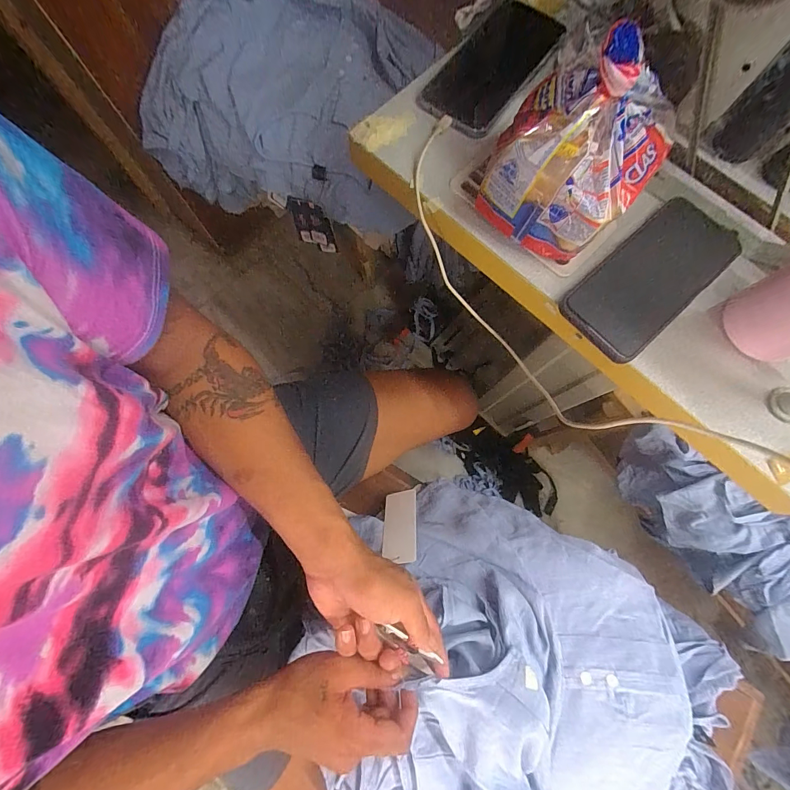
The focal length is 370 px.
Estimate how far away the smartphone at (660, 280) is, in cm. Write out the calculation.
Edges: (587, 339), (710, 217)
True size across the line of sight ~ 15.6 cm
Size in pixels = sqrt((710 - 587)**2 + (339 - 217)**2) = 173 px
Depth = focal length * true size / size in pixels = 370 * 15.6 / 173 = 33.4 cm
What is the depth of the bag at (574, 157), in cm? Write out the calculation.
Edges: (640, 28), (489, 224)
True size across the line of sight ~ 19.9 cm
Size in pixels = sqrt((640 - 489)**2 + (224 - 28)**2) = 247 px
Depth = focal length * true size / size in pixels = 370 * 19.9 / 247 = 29.8 cm
